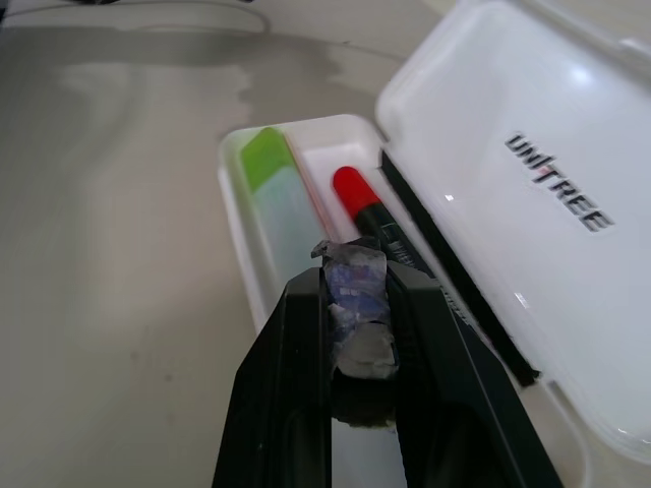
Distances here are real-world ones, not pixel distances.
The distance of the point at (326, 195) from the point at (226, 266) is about 64 millimeters.
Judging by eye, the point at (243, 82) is 284 millimeters from the camera.
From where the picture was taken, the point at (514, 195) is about 166 millimeters away.
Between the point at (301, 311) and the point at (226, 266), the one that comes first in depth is the point at (301, 311).
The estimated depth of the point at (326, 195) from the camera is 210 millimeters.
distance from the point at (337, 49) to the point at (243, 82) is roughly 87 millimeters
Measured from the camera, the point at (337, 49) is 320 millimeters away.
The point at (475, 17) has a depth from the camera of 189 millimeters.
